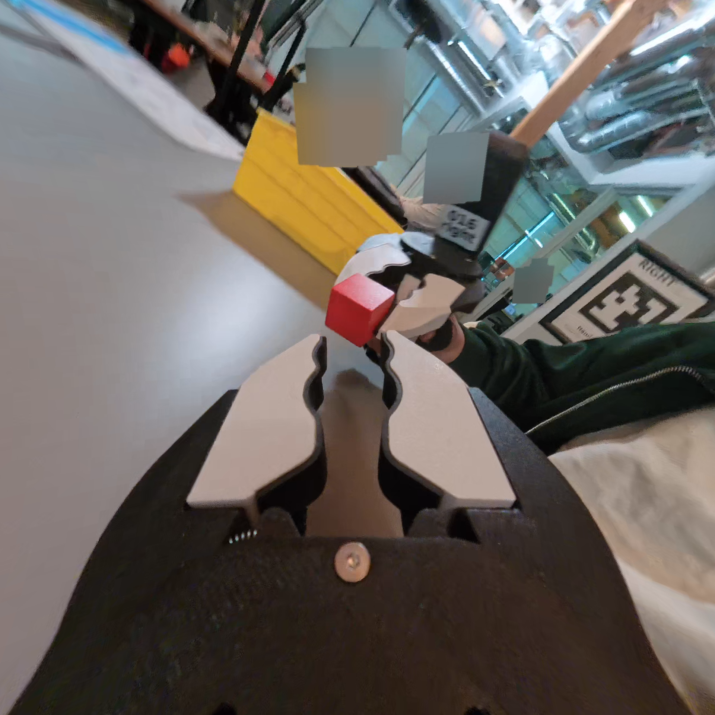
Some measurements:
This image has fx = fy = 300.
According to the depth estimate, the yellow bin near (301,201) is 40.8 cm from the camera.
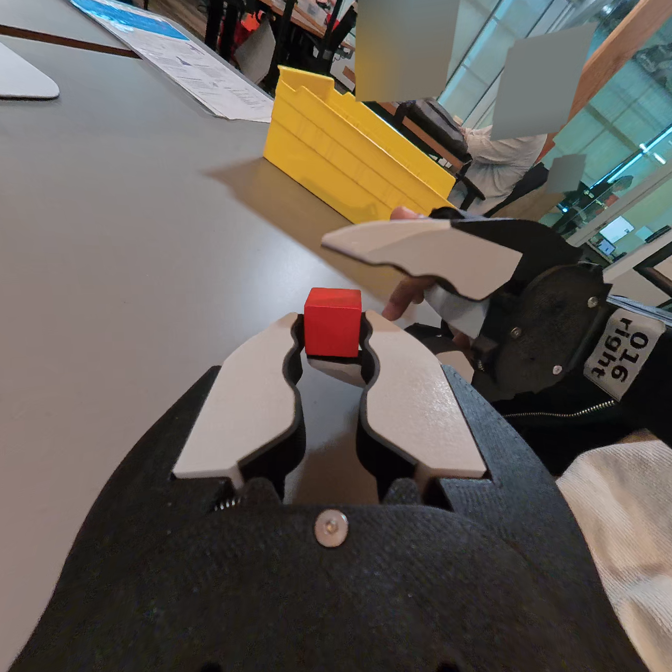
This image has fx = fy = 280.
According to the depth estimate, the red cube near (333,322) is 12.4 cm from the camera.
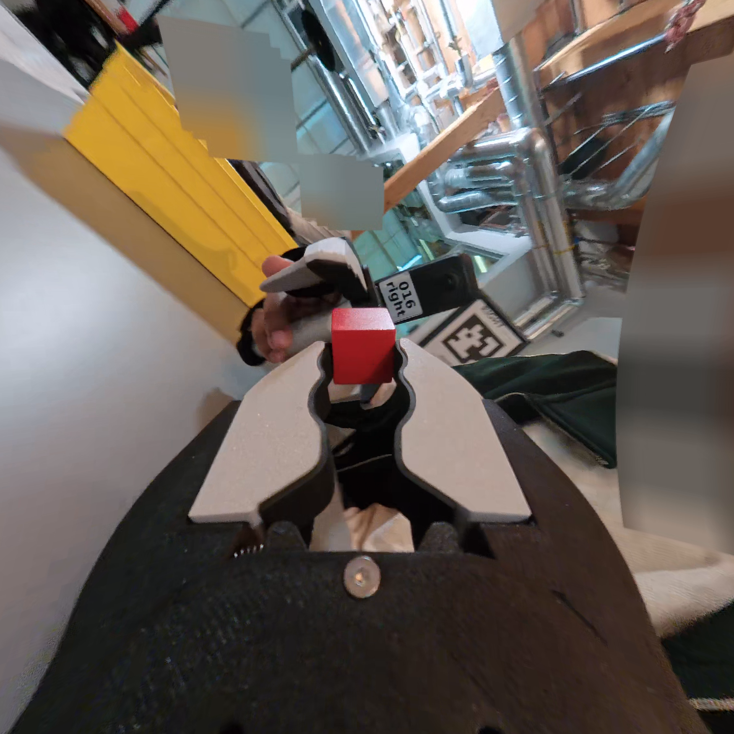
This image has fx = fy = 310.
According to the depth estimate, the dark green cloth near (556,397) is 33.8 cm from the camera.
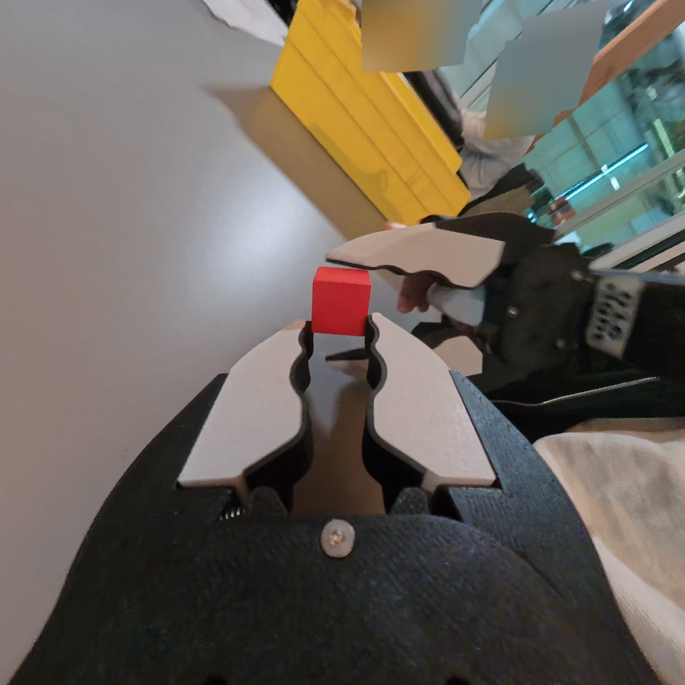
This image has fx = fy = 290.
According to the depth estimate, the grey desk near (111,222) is 14.8 cm from the camera.
